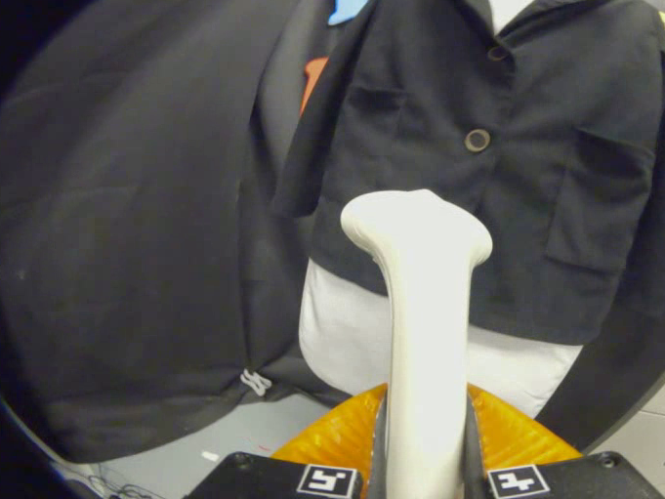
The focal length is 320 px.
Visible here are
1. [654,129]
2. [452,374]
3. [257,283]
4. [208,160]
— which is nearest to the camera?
[452,374]

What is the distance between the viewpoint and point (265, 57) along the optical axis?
0.790 metres

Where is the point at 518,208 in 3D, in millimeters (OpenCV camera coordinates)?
(170, -47, 255)

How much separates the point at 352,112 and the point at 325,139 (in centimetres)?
6.2

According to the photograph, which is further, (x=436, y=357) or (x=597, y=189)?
(x=597, y=189)

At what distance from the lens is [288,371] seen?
4.294 ft

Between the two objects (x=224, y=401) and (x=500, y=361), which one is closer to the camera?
(x=500, y=361)

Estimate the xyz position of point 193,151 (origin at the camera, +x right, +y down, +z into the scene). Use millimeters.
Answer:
(-434, -319, 820)

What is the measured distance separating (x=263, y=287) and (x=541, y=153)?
106.9cm

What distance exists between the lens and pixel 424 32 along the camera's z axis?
0.276 meters

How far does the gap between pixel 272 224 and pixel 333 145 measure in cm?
74.1

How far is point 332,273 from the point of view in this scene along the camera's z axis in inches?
14.06

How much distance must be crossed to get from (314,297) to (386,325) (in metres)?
0.099

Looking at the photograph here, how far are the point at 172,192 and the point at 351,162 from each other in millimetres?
715

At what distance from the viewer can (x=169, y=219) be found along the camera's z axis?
2.816ft

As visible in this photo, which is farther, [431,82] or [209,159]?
[209,159]

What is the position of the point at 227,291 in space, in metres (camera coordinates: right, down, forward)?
(-0.400, 0.167, 1.110)

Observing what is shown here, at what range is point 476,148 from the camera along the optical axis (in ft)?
0.879

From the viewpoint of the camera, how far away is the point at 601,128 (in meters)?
0.197

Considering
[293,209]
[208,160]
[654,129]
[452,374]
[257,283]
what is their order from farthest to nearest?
[257,283] > [208,160] > [293,209] > [654,129] > [452,374]

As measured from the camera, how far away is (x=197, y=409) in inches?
44.03

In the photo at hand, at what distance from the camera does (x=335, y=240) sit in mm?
350

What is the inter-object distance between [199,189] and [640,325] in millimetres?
1068
